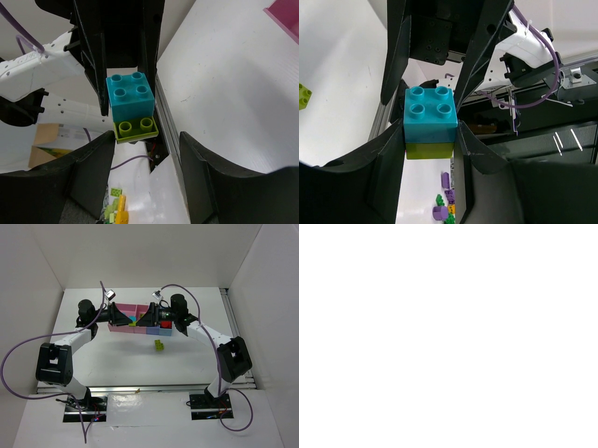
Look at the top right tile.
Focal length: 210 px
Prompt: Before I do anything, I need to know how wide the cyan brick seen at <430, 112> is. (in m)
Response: I'd say 0.031 metres.

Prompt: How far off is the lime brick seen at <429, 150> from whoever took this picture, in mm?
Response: Maybe 137 millimetres.

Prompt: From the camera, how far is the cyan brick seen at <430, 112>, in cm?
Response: Approximately 12.8 centimetres.

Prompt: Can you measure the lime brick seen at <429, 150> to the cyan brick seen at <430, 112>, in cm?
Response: Roughly 2.6 centimetres in a straight line.

